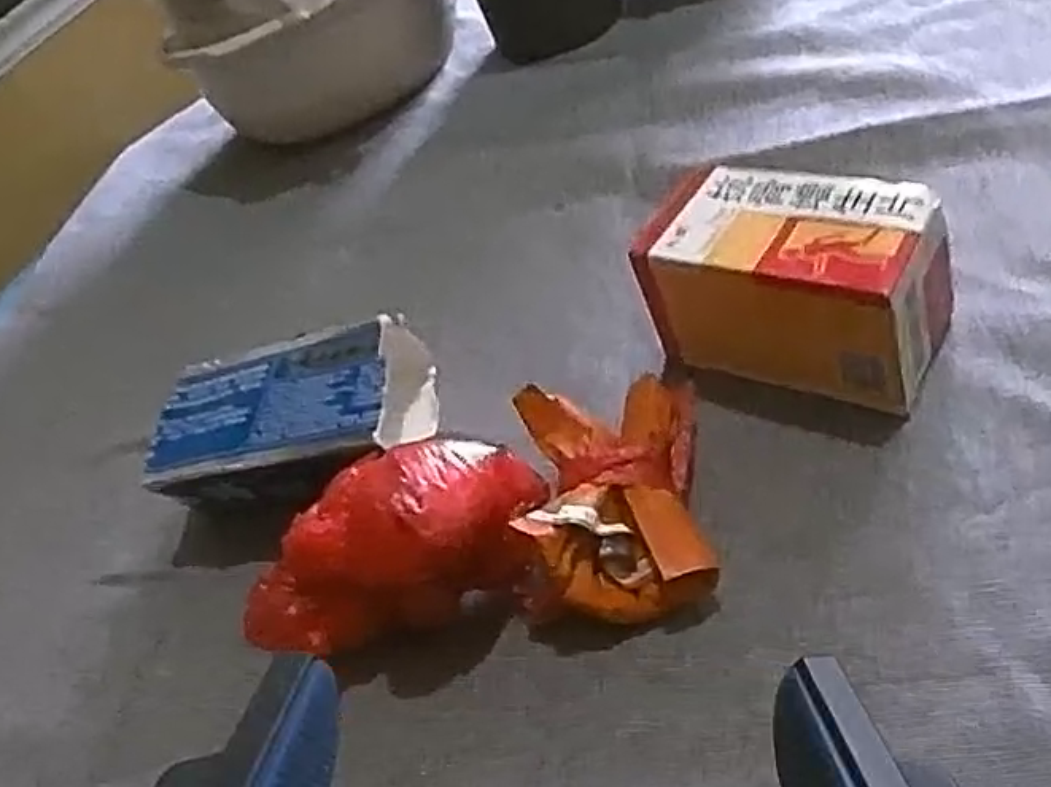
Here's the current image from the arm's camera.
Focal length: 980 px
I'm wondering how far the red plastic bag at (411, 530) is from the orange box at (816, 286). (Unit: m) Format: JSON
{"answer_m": 0.12}
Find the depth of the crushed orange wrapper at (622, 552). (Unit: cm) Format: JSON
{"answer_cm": 25}
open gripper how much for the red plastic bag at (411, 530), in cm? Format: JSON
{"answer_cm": 5}
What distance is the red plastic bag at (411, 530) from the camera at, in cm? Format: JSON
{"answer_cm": 24}
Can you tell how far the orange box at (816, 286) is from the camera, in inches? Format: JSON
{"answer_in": 10}
